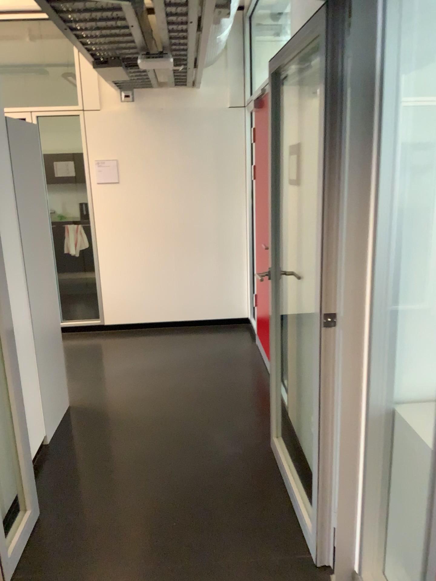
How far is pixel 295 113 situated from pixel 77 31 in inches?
48.1

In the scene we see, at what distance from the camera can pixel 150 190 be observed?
15.4 feet

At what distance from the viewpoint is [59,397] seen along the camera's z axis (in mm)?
3172

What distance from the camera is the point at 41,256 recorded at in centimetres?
285

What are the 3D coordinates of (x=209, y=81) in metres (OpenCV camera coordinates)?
(-0.08, -1.88, 4.51)

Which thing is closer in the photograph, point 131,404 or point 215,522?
point 215,522

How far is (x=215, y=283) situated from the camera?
16.3ft

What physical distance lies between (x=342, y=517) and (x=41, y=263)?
2.09 metres

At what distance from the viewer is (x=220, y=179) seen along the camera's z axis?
475cm

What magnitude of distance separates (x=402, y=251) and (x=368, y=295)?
0.19 meters

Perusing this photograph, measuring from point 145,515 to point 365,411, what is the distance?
124cm

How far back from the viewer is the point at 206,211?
4805mm

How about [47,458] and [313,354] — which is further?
[47,458]

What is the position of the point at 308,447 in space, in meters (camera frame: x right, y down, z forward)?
(0.46, 0.82, 2.45)

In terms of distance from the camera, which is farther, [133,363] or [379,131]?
[133,363]

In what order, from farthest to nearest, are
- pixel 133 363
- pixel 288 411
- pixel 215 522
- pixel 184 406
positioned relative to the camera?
1. pixel 133 363
2. pixel 184 406
3. pixel 288 411
4. pixel 215 522

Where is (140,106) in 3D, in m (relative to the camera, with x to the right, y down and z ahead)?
(-0.71, -1.66, 4.54)

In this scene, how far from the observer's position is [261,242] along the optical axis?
399cm

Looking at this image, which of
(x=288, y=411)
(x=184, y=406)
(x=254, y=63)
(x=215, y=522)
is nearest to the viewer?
(x=215, y=522)

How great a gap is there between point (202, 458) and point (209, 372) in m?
1.21

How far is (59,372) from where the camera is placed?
3.21 metres

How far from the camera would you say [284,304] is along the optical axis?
2721mm

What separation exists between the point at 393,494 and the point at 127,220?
3690mm
